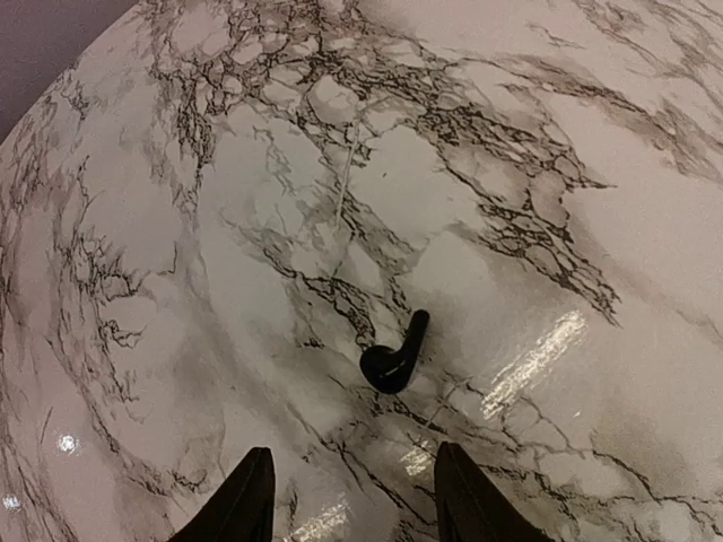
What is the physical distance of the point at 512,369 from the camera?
0.124 metres

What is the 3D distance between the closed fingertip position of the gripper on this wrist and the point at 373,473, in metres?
0.037

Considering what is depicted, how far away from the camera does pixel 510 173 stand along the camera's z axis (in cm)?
14.9

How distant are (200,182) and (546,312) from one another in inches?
6.87

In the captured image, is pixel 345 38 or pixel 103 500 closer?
pixel 103 500

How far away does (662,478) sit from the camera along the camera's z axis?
9.3 centimetres

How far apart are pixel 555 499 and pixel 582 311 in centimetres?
6.7

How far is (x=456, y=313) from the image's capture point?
5.35 inches

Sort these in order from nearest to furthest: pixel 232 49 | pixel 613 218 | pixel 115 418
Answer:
1. pixel 613 218
2. pixel 115 418
3. pixel 232 49

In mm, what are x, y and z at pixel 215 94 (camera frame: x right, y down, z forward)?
(-86, -109, 218)

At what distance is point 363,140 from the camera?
0.173 metres

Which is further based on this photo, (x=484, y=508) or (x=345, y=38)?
(x=345, y=38)

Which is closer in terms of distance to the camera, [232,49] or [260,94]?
[260,94]

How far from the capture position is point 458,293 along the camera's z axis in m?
0.138

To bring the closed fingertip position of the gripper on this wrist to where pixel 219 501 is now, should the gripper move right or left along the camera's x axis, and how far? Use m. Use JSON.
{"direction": "left", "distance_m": 0.028}

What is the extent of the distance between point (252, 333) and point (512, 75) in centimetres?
17.2

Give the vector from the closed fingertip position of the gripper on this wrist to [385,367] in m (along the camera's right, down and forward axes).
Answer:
(0.010, -0.019, 0.031)

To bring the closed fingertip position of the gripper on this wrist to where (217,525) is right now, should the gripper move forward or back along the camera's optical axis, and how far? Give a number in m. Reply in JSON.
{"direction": "back", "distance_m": 0.035}

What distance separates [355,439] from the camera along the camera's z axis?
13.0 centimetres

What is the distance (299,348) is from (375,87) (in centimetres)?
13.2

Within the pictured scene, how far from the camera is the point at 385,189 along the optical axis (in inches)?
6.35

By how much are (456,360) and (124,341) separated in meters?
0.157

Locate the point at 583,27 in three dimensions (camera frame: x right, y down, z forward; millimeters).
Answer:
(133, -138, 166)

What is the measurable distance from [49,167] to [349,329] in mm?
309

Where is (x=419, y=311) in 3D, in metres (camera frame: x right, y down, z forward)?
(0.024, 0.015, 0.135)

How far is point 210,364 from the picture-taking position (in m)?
0.155

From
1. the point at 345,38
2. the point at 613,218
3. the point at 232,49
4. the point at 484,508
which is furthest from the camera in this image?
the point at 232,49
